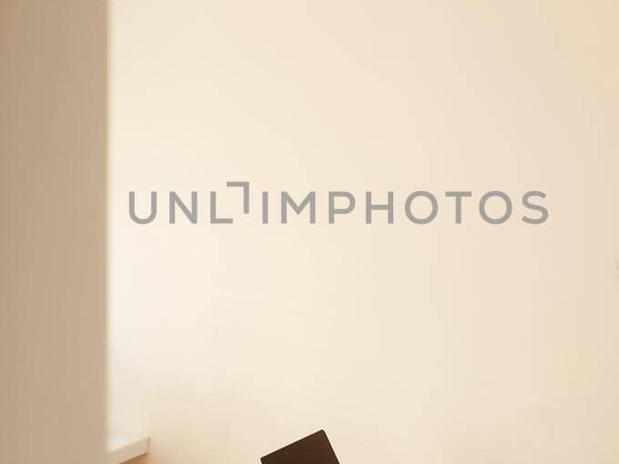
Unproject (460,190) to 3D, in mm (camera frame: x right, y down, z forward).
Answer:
(393, -108, 2906)

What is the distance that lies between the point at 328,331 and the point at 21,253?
247cm

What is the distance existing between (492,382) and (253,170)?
87cm

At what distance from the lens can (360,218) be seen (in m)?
3.01

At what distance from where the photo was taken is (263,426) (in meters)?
3.13

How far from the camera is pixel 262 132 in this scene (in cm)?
309

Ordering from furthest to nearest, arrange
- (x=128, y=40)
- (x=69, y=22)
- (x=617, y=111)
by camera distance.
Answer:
(x=128, y=40) > (x=617, y=111) > (x=69, y=22)

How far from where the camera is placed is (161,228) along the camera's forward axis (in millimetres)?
3230

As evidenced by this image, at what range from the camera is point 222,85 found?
10.3ft

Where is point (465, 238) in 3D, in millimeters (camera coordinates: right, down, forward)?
(407, 17, 2909)

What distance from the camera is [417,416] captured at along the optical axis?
2.97 meters

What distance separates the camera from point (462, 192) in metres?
2.90

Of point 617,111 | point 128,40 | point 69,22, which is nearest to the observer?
point 69,22

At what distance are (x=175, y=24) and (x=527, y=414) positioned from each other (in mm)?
1450

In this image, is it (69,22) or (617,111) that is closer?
(69,22)

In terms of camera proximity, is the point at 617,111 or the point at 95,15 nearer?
the point at 95,15

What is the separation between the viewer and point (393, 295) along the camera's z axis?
118 inches

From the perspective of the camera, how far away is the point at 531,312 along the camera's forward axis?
285 cm

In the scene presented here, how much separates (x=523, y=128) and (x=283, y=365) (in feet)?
3.02

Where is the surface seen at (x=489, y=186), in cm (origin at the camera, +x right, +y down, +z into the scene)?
(46, -12, 288)

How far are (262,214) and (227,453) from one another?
0.68m

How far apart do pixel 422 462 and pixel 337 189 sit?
76cm

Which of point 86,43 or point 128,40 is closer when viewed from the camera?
point 86,43
